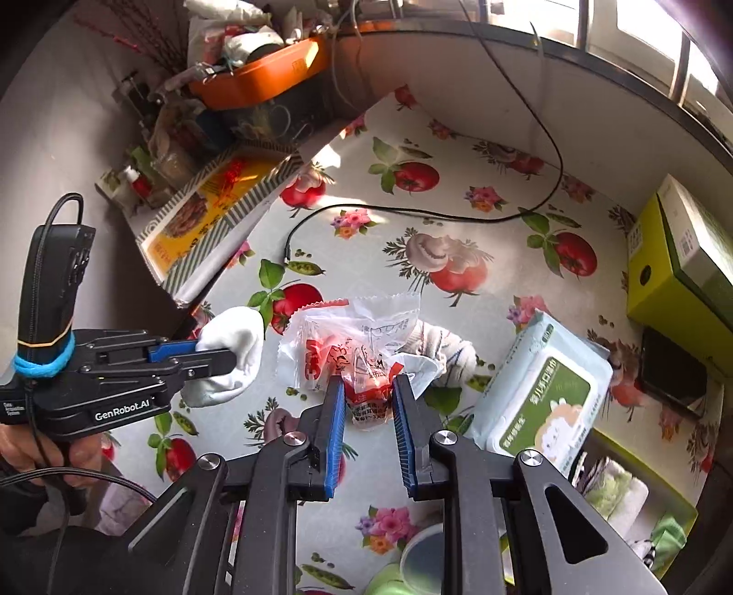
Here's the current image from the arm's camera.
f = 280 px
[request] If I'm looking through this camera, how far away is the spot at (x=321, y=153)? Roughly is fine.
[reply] 36 cm.
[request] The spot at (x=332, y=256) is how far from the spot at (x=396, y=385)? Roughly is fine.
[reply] 25 cm.
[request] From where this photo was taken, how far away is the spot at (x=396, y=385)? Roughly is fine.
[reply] 11 cm.
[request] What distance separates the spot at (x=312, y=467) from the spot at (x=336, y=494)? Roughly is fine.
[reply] 20 cm.
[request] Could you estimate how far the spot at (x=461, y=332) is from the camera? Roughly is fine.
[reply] 27 cm.
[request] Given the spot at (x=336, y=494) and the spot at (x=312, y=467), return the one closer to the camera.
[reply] The spot at (x=312, y=467).
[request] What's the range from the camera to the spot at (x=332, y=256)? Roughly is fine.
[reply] 34 cm.
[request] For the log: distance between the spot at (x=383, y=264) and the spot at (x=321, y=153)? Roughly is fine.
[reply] 20 cm.
